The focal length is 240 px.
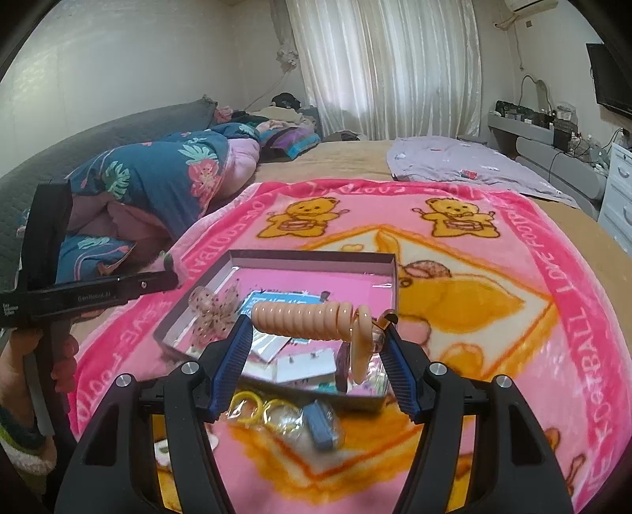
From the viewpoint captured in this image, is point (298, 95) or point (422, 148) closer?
point (422, 148)

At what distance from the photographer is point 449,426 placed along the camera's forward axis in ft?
0.144

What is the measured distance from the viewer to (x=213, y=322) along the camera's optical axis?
0.996ft

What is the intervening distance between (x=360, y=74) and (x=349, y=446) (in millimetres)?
2819

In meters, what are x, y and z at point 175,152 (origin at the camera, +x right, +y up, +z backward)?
(-0.372, 0.290, -0.534)

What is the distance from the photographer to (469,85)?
66.22 inches

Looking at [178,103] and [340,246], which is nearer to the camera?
[340,246]

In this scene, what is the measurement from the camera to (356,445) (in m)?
0.172

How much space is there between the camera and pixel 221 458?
16.3 centimetres

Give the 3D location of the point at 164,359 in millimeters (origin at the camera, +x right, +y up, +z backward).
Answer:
(-212, -142, -279)

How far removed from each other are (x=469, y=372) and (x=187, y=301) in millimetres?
399

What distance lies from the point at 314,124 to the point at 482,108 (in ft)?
6.454

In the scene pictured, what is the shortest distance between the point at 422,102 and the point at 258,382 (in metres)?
2.802

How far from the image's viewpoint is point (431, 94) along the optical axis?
1903 mm

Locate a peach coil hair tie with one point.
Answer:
(312, 320)

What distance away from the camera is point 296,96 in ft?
7.539

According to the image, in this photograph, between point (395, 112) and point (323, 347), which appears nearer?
point (323, 347)

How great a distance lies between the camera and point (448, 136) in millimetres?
2124
